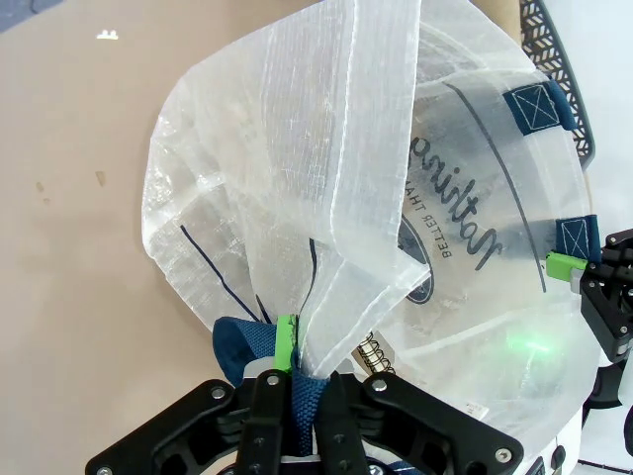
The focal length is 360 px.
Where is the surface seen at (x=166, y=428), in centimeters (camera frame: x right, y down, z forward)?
(-4.3, 4.7, 8.3)

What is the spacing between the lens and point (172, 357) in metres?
0.296

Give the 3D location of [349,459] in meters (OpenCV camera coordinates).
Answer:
(0.006, 0.047, 0.074)

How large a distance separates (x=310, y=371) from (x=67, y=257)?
25.4 cm

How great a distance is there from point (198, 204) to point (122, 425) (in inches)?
8.61

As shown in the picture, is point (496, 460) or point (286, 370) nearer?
point (496, 460)

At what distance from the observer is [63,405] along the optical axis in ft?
0.805

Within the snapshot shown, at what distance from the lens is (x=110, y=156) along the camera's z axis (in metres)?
0.263

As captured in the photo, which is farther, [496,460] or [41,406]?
[41,406]

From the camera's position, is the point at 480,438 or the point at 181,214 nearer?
the point at 480,438

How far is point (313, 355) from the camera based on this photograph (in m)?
0.118

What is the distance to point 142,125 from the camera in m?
0.274

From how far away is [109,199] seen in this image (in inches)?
10.44

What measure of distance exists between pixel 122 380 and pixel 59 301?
0.296 feet

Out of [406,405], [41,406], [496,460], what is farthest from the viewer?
[41,406]

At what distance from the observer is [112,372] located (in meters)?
0.270

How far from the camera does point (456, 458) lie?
74mm

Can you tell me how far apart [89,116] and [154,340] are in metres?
0.209

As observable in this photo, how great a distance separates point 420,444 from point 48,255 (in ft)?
1.008

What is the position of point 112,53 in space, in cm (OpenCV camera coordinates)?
(-19.4, -18.5, 25.1)

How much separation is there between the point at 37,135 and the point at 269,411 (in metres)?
0.310

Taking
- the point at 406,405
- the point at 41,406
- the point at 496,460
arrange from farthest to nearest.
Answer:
the point at 41,406 → the point at 406,405 → the point at 496,460

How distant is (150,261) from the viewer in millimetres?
285
